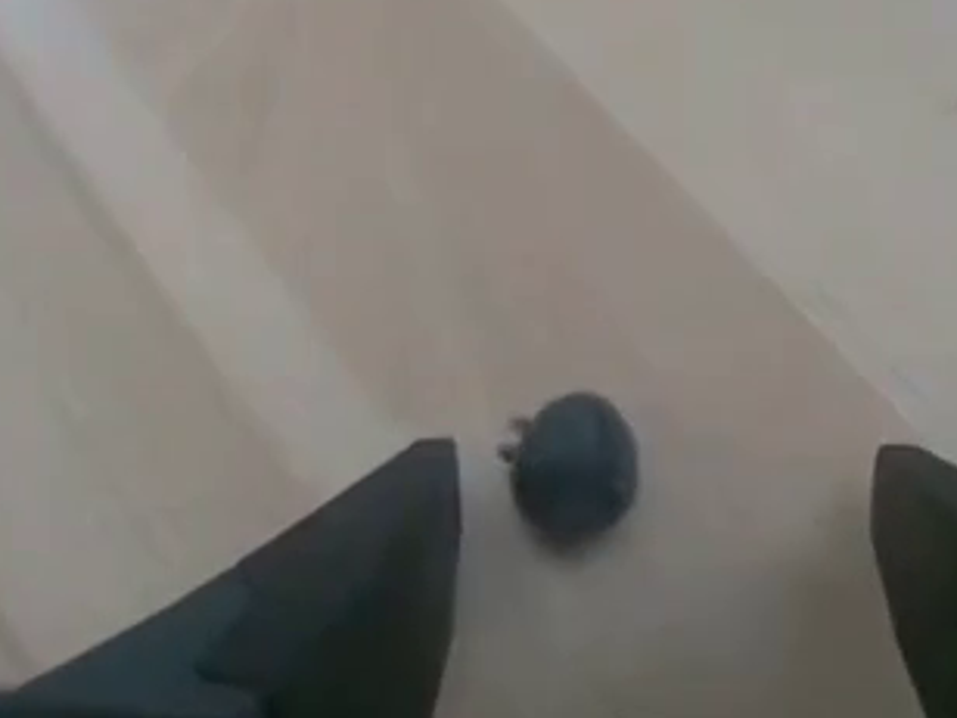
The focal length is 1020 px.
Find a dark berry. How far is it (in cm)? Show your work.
Location: (576, 464)
Opposite edges: (550, 403), (598, 537)
Apparent size = √((598 − 550)² + (537 − 403)²) = 142 px
Actual size ≈ 1.6 cm
Depth = focal length × actual size ÷ apparent size = 1020 × 1.6 ÷ 142 = 11.5 cm
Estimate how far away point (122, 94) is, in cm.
13.9
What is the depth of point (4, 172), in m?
0.13
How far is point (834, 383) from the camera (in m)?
0.12
